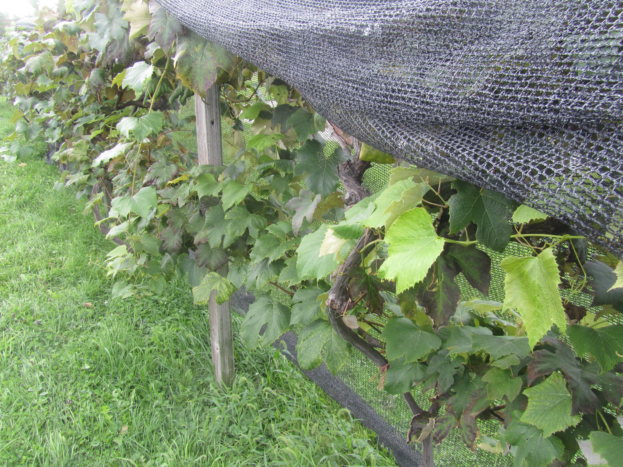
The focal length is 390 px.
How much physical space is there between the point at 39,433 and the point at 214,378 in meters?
0.80

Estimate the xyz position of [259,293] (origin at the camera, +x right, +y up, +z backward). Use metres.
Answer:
(-0.30, -0.35, -2.30)

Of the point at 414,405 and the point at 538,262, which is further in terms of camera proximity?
the point at 414,405

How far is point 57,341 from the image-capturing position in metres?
2.34

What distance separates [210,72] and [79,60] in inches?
85.7

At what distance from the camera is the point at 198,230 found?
1575 mm

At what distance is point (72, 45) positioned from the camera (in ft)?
8.28

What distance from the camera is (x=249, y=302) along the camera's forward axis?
2.55 meters

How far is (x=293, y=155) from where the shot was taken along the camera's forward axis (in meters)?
1.46

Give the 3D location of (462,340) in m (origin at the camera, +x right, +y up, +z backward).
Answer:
(0.36, -0.26, -0.94)

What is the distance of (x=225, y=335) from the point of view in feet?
6.40

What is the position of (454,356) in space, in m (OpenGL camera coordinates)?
(0.43, -0.37, -1.19)

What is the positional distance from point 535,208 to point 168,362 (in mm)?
2165

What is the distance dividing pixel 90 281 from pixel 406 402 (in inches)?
92.1

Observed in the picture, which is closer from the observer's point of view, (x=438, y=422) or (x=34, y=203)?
(x=438, y=422)

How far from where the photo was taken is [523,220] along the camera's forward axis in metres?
0.53

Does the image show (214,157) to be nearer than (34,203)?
Yes

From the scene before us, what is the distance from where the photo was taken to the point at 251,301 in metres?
2.51

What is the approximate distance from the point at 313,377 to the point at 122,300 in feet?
4.49

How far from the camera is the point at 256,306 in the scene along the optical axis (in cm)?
139

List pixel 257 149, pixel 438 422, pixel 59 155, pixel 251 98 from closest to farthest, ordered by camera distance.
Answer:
pixel 438 422
pixel 257 149
pixel 251 98
pixel 59 155

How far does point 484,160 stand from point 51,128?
3.59 m

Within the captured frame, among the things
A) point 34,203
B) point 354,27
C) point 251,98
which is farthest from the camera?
point 34,203
